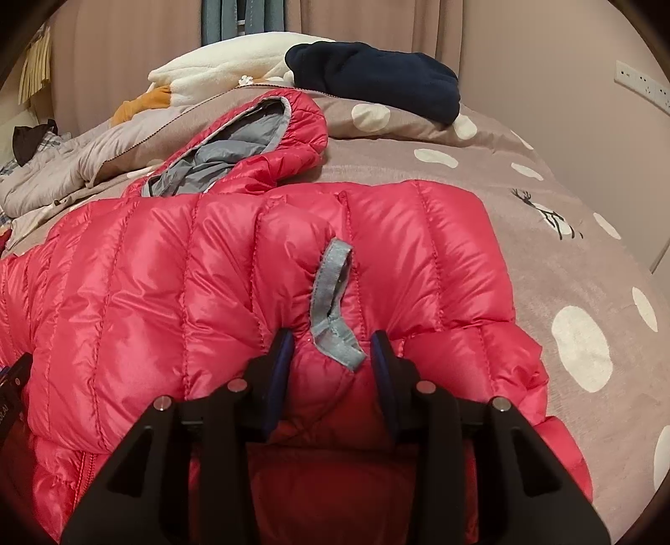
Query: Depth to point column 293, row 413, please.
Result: 0.096 m
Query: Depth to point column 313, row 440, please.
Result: 0.097 m
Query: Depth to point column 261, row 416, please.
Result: 0.069 m
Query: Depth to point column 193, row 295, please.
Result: 0.113 m
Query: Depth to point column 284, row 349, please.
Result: 0.102 m
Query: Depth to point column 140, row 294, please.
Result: 0.102 m
